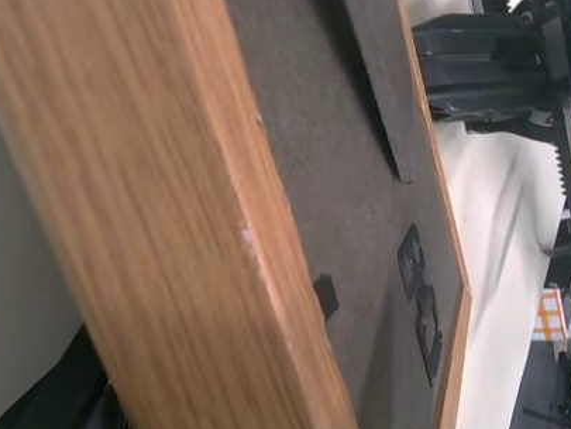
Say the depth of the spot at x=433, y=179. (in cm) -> about 14.5 centimeters
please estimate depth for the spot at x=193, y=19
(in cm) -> about 5.5 centimeters
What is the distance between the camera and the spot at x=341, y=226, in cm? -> about 8.2 centimeters
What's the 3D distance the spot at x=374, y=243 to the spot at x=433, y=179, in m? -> about 0.057 meters
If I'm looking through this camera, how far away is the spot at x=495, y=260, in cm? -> about 26.4 centimeters
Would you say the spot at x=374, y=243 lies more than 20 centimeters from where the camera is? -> no
